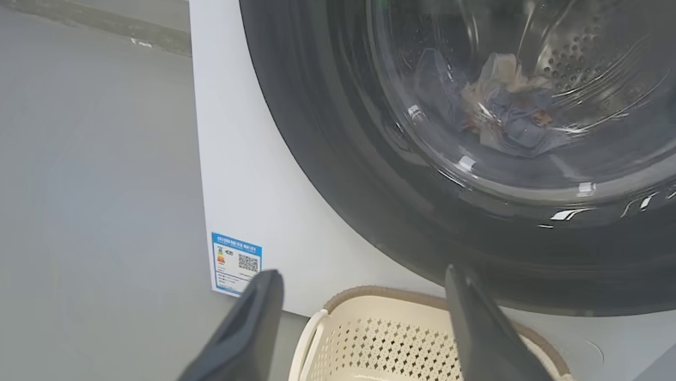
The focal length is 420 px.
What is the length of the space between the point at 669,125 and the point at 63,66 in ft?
3.423

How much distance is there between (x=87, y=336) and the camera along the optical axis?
520 millimetres

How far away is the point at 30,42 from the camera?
0.954 meters

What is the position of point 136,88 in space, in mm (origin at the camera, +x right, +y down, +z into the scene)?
(-406, -207, 887)

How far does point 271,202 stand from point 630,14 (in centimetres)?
36.5

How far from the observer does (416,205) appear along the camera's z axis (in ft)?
1.244

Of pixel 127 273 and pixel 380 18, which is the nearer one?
pixel 380 18

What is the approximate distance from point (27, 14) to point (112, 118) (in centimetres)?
48.7

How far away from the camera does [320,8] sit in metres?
0.319

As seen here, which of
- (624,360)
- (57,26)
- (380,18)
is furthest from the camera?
(57,26)

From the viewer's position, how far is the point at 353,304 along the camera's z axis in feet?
1.521

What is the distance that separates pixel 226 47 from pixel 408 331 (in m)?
0.360

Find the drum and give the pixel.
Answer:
(599, 50)

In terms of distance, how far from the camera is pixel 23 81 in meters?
0.856

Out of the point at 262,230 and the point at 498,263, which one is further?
the point at 262,230

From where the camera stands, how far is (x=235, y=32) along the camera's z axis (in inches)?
14.20

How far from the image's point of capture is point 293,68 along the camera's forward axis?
33.7 centimetres

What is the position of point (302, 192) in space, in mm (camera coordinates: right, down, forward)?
(-34, 3, 436)
